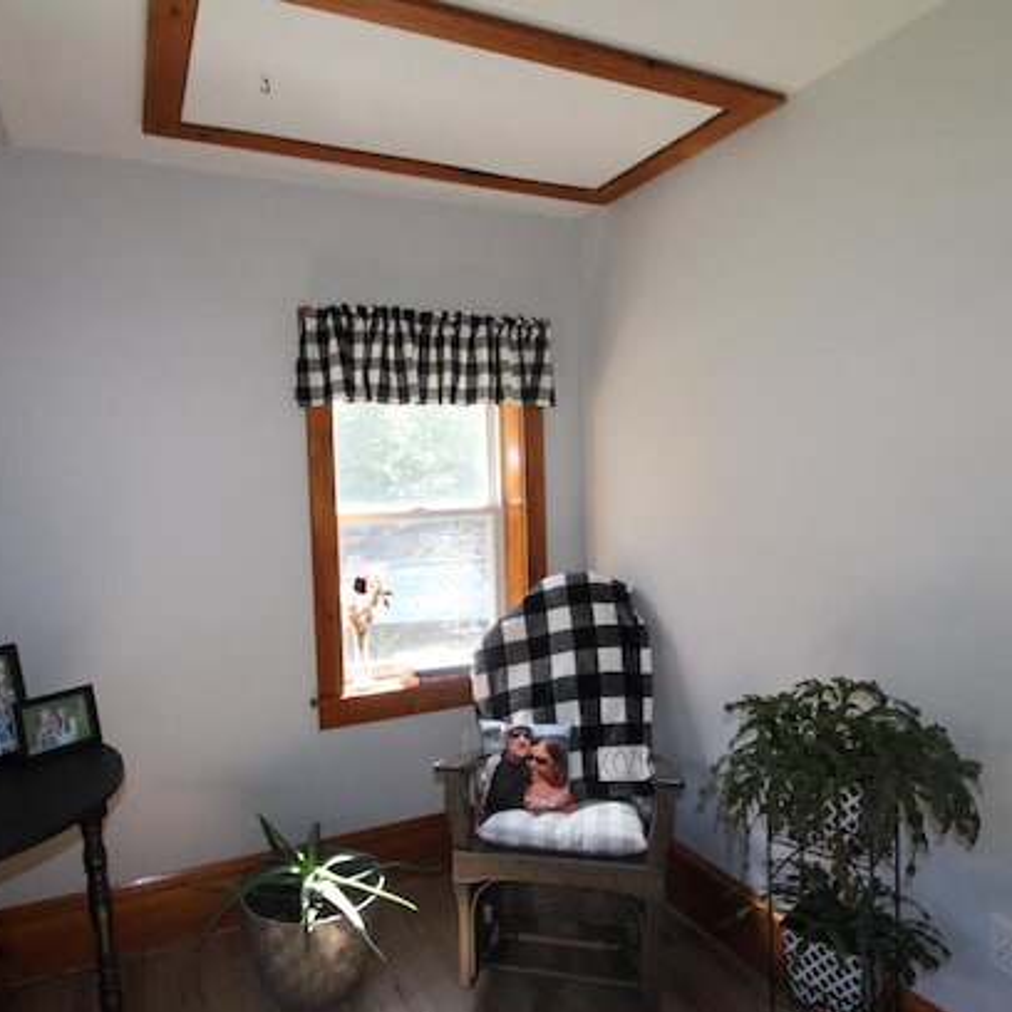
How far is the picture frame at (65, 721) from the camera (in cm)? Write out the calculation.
Endpoints: (19, 731), (98, 713)
Real size ≈ 20.4 cm
Size in the image = √((98 − 19)² + (731 − 713)²) = 81 px
Focal length ≈ 730 px
Depth = focal length × real size / size in the image = 730 × 20.4 / 81 = 183.9 cm
